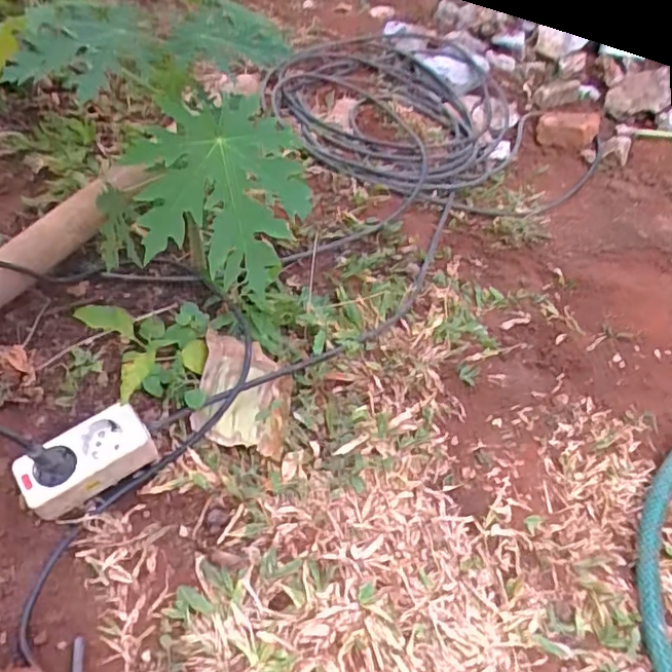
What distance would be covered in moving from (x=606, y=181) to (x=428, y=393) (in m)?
0.588

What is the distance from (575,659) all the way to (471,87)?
39.69 inches

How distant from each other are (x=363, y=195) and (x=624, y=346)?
0.424m

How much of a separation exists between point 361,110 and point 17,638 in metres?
0.959

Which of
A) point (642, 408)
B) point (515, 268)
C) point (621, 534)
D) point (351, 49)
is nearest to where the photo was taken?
point (621, 534)

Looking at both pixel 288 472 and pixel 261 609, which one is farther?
pixel 288 472

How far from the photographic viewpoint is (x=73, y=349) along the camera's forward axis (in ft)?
2.085

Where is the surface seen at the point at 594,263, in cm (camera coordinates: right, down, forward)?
(38.6, -10.8, 92.0)

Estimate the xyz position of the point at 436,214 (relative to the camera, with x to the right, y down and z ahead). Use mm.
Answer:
(152, -185, 939)

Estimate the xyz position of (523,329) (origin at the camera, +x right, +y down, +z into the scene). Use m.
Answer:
(0.246, -0.009, 0.808)

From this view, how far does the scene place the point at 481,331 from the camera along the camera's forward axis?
2.608ft

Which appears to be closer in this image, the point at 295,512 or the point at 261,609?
the point at 261,609

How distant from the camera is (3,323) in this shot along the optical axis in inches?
26.61

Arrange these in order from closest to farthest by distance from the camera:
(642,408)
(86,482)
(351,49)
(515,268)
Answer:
(86,482) → (642,408) → (515,268) → (351,49)

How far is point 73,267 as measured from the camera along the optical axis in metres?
0.747

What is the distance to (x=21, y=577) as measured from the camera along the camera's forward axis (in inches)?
20.90

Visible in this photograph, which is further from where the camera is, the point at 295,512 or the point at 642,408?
the point at 642,408

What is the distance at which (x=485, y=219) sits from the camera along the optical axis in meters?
0.959

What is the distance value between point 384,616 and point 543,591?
15.9 cm

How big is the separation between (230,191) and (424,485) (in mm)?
347

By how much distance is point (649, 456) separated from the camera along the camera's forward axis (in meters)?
0.691

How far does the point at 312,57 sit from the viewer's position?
1.240 metres

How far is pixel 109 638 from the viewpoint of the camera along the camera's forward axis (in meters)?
0.493
